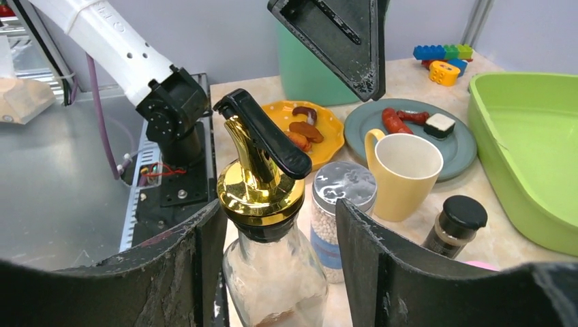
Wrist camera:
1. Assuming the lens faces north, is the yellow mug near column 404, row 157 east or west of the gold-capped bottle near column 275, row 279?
east
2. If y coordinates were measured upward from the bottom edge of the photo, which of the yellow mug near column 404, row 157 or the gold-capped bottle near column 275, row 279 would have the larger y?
the yellow mug
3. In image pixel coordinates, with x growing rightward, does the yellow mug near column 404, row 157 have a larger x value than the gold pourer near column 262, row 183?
yes
